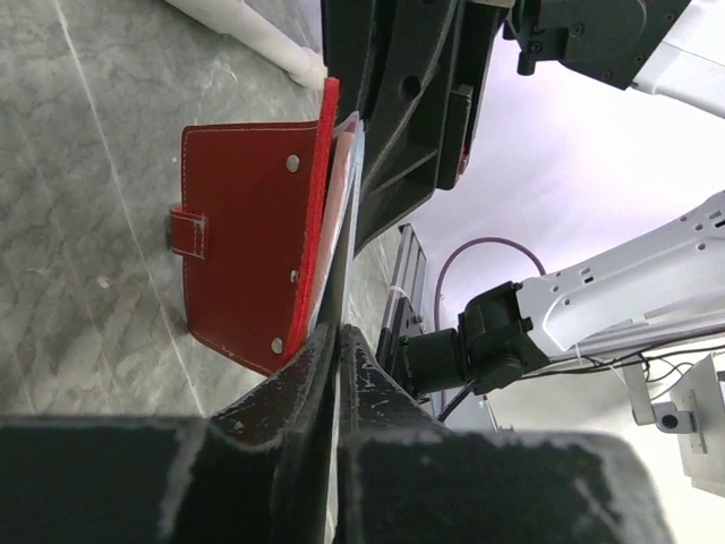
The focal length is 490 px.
- distance from camera to the surface at x=360, y=26? No need to be exact.
- 19 cm.
- How far from the surface at x=666, y=457 is the surface at x=359, y=45? No need to be exact.
- 105 cm.
- What is the distance between the surface at x=645, y=160 and the surface at x=269, y=41, measured point to point? No need to be exact.
- 51 cm.
- Compute the depth of the surface at x=645, y=160 in camera coordinates. No need to be exact.
- 64 cm.
- What's the camera depth reading for the surface at x=709, y=385? No need to be exact.
- 69 cm.
- How far from the camera would you say the surface at x=269, y=41 is? No need to be exact.
- 41 cm.
- please estimate depth for the surface at x=359, y=45
No need to be exact.
- 19 cm.
- How far is the surface at x=709, y=385 away from the surface at x=360, y=26? No need to be exact.
- 75 cm.
